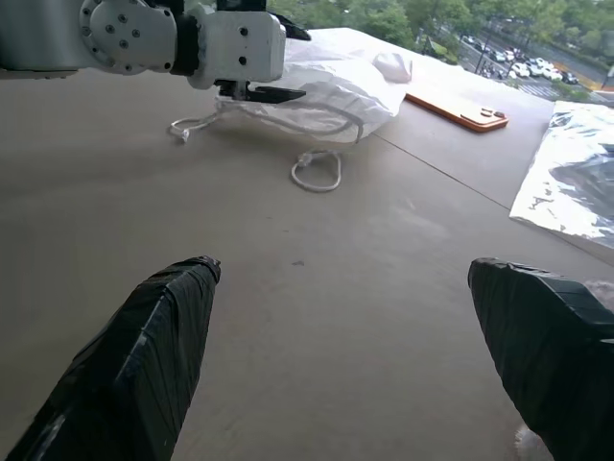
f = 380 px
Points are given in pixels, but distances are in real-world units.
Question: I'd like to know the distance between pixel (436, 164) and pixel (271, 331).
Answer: About 11.2 inches.

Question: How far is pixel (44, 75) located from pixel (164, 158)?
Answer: About 4.2 inches.

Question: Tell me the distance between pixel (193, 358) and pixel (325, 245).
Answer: About 7.9 inches.

